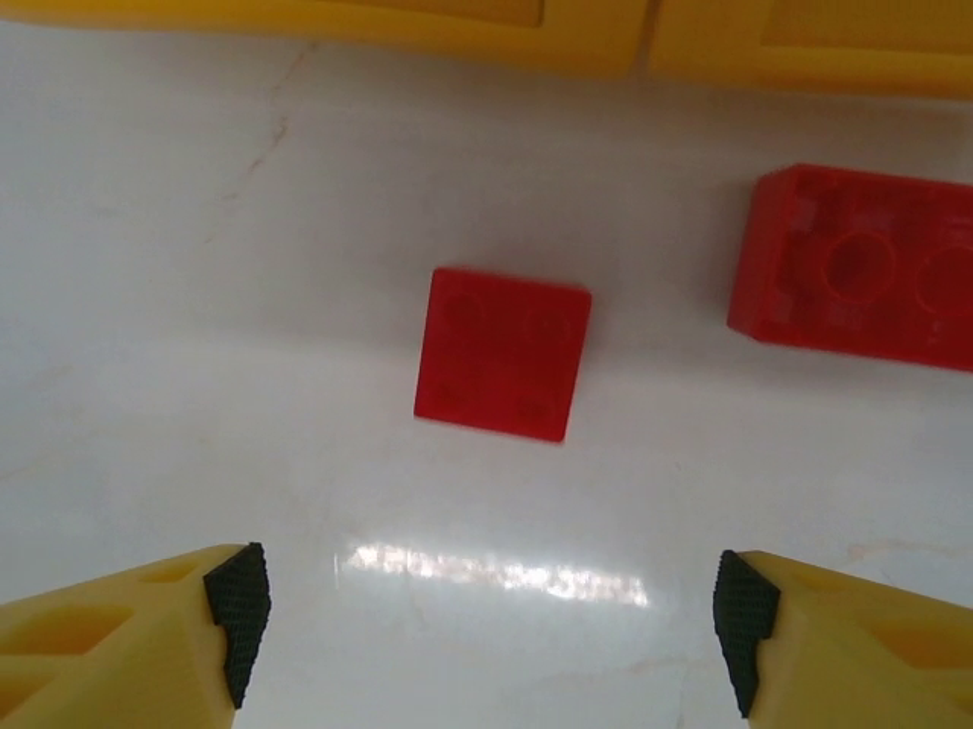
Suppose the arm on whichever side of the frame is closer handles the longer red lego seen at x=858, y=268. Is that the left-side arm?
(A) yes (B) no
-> B
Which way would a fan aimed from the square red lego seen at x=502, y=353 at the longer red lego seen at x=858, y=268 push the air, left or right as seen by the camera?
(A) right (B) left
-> A
